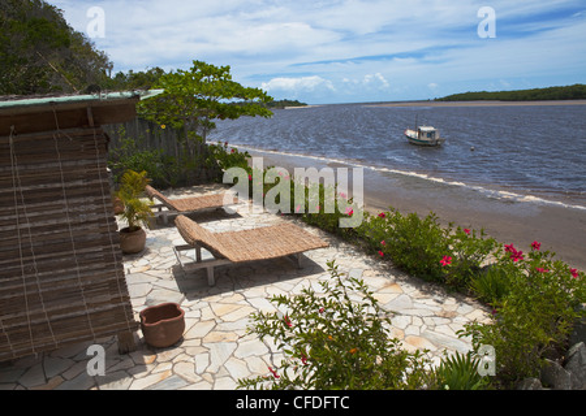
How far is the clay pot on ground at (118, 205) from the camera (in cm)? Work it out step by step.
Opposite edges: (115, 196), (118, 215)
Actual span ≈ 40.7 cm
Span in pixels = √((118 - 115)² + (215 - 196)²) = 19 px
Focal length ≈ 410 px
Distance = focal length · actual span / span in pixels = 410 · 40.7 / 19 = 878.3 cm
